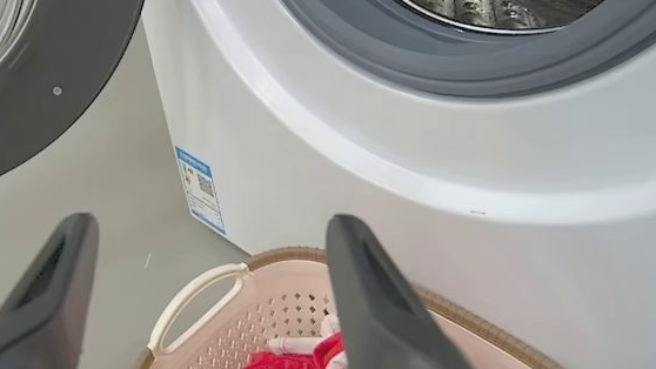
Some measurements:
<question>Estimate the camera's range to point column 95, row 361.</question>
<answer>About 22.8 in from the camera.</answer>
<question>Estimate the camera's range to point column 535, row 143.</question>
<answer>About 14.5 in from the camera.</answer>
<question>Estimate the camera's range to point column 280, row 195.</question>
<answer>About 21.6 in from the camera.</answer>
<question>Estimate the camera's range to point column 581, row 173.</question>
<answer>About 14.0 in from the camera.</answer>
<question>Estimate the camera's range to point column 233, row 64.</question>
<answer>About 19.2 in from the camera.</answer>
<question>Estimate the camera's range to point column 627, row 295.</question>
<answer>About 14.4 in from the camera.</answer>
